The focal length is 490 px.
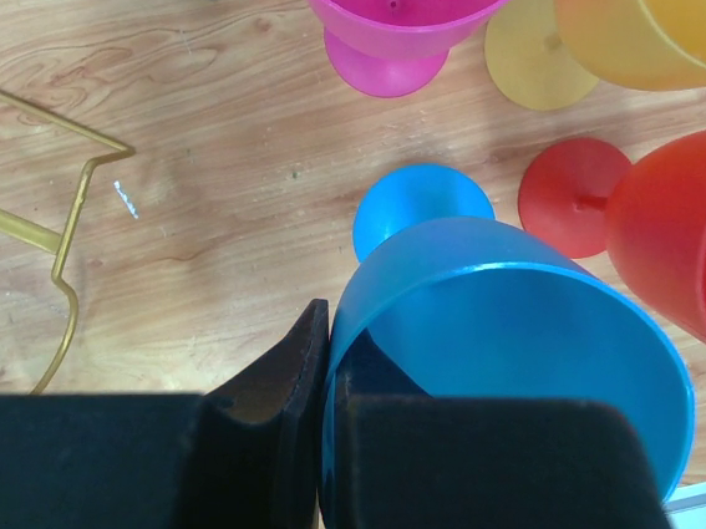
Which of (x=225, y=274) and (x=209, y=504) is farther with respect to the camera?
(x=225, y=274)

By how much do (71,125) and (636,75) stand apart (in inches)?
11.75

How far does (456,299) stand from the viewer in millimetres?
158

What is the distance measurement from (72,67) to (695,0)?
12.71 inches

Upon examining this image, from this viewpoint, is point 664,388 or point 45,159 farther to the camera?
point 45,159

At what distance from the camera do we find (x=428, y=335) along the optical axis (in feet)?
0.512

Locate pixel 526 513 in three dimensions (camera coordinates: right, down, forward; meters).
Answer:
(0.010, 0.015, 0.029)

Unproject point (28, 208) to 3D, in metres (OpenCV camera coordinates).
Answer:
(-0.206, -0.036, 0.305)

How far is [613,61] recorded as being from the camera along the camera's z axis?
0.163m

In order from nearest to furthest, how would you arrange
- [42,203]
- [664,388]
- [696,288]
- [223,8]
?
[664,388] < [696,288] < [223,8] < [42,203]

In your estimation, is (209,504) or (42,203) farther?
(42,203)

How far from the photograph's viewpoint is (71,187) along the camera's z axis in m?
0.302

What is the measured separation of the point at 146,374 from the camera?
32.7 centimetres

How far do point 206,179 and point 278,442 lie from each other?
0.269 metres

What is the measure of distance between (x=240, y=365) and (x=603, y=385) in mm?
248

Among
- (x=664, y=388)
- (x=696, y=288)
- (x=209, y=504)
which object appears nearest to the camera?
(x=209, y=504)

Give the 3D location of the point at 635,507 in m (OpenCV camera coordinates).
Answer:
(0.017, 0.015, 0.029)

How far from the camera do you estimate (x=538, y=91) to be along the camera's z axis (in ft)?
0.932

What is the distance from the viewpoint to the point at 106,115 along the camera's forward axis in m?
0.292

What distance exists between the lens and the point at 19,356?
12.81 inches

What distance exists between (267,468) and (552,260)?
6.7 cm

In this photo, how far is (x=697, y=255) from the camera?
0.140 m

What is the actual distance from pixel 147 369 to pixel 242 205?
129 mm
